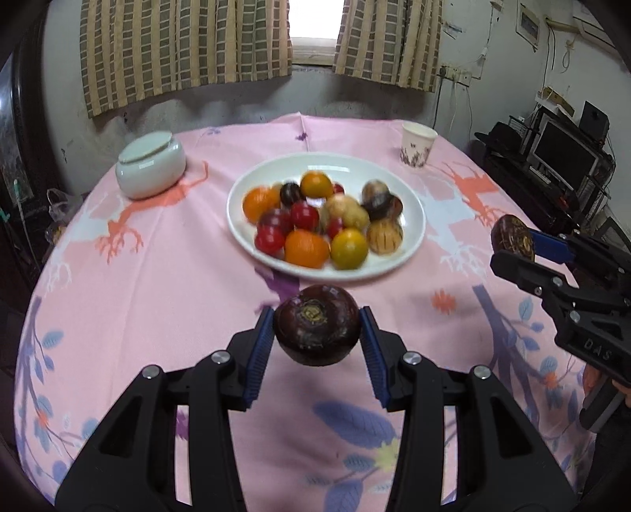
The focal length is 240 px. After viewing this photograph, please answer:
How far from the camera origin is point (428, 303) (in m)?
0.240

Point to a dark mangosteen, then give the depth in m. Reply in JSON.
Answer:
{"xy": [316, 324], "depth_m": 0.104}

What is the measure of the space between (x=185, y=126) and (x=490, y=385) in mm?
1159

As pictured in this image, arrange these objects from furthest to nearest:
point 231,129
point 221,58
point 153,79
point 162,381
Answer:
1. point 153,79
2. point 221,58
3. point 231,129
4. point 162,381

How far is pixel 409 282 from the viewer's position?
0.257 metres

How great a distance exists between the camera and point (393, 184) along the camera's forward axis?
1.147 ft

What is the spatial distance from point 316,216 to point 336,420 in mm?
195

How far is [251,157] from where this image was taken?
0.411 metres

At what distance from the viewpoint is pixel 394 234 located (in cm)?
25.1

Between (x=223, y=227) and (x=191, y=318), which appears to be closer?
(x=191, y=318)

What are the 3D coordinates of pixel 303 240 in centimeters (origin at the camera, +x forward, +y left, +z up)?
(23.0, 1.2, 1.0)

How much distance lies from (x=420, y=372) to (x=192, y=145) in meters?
0.554

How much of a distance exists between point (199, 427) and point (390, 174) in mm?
381

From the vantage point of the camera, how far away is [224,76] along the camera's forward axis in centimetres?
61.4

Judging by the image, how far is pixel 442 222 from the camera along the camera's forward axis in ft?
1.085

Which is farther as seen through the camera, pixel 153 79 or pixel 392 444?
pixel 153 79

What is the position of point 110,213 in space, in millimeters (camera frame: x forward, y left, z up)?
(303, 354, 64)

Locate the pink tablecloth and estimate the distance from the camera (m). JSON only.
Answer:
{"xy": [158, 295], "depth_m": 0.218}

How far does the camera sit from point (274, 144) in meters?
0.451
